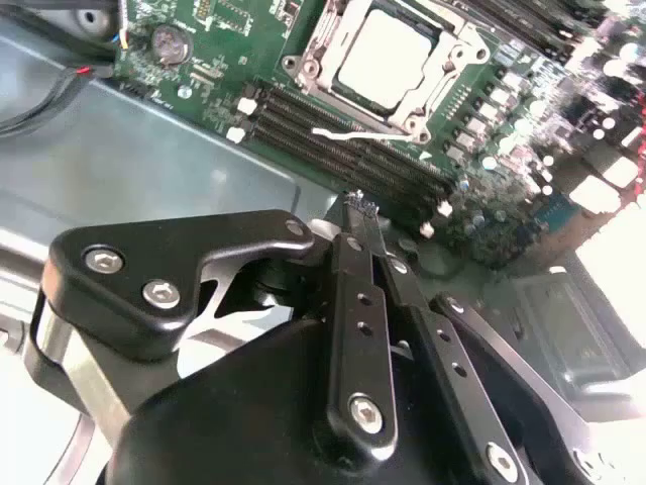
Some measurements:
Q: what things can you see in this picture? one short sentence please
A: there's a black gripper, a green circuit board with a cpu socket and memory slots, some wires and a metal case.
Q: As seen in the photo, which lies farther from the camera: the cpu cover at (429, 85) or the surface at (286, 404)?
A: The cpu cover at (429, 85)
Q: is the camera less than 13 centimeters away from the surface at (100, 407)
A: Yes
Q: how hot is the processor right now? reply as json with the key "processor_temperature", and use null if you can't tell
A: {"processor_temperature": null}
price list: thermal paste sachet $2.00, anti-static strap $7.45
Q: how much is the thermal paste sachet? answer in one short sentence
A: the thermal paste sachet costs $2.00.
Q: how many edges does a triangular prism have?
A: nine edges
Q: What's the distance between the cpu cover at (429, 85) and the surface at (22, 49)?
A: About 16.8 centimeters
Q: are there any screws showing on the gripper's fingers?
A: yes, several
